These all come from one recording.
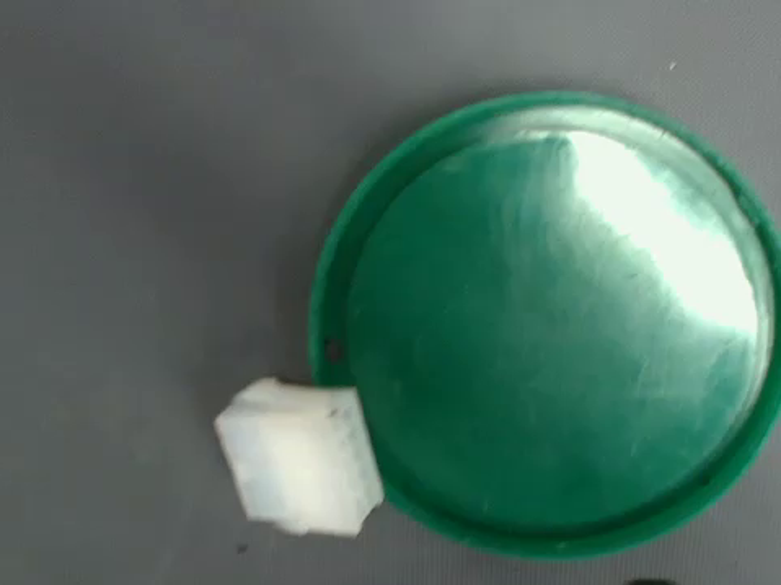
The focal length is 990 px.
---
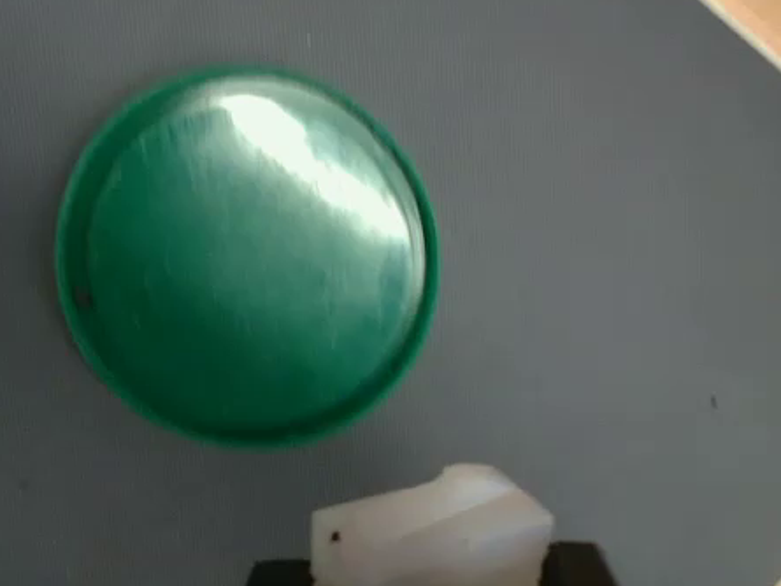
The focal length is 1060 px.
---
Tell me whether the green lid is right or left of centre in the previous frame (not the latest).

right

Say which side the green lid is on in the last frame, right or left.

left

